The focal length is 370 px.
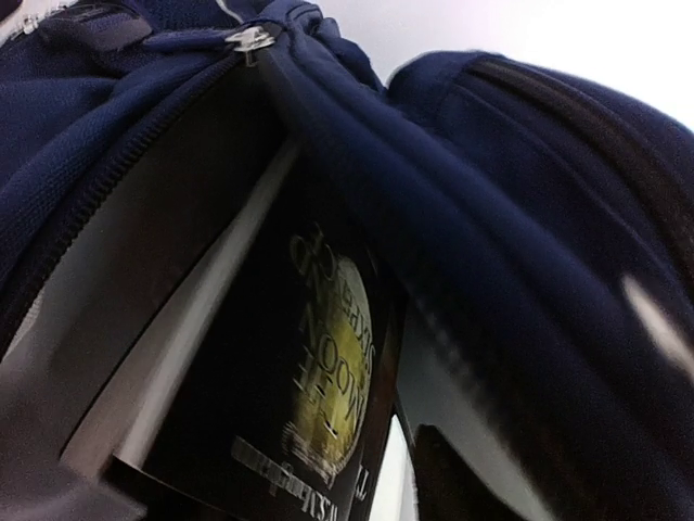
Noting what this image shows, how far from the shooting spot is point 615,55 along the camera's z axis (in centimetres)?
28.3

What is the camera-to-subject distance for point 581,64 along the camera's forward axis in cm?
30.6

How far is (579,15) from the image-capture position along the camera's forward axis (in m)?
0.26

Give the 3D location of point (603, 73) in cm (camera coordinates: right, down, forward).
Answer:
(29.7, -20.2, 30.5)

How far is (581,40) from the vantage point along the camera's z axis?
28.4 cm

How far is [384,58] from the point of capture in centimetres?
35.4

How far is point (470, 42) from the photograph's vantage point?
32.3 centimetres

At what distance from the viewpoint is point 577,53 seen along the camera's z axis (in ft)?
0.98

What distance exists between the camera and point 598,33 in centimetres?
27.0

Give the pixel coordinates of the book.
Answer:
(326,347)

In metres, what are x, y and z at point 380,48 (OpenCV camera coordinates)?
(0.044, -0.215, 0.345)
